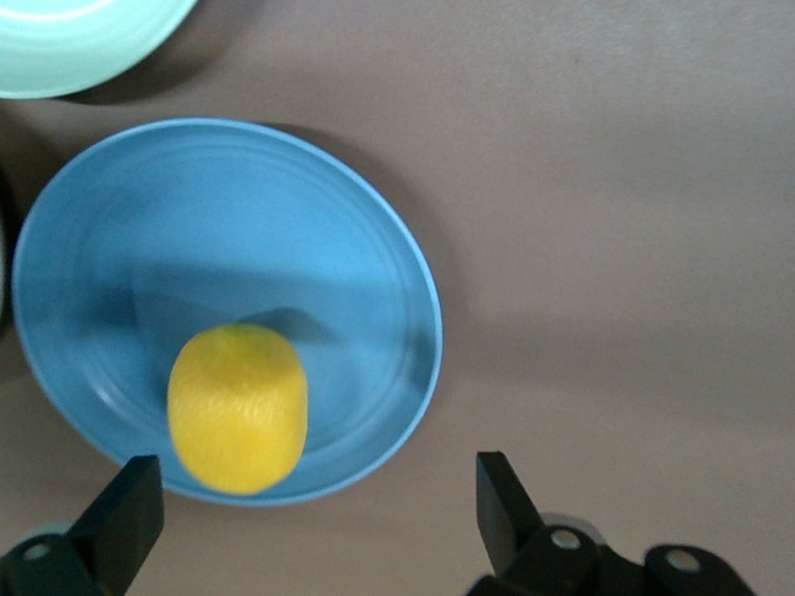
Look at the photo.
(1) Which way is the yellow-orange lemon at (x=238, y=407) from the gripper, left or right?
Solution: left
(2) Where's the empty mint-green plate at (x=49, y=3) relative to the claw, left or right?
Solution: left
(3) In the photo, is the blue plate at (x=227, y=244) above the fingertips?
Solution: yes
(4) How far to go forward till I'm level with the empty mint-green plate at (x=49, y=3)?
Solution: 6 cm
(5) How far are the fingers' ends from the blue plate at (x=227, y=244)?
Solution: 12 cm
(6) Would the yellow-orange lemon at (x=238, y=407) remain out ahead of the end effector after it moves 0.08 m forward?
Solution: no
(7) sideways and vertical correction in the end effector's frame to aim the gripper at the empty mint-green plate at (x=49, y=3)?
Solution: 11 cm to the left, 16 cm up
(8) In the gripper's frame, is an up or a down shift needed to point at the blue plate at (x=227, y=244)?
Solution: up
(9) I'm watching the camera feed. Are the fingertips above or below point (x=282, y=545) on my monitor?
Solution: above
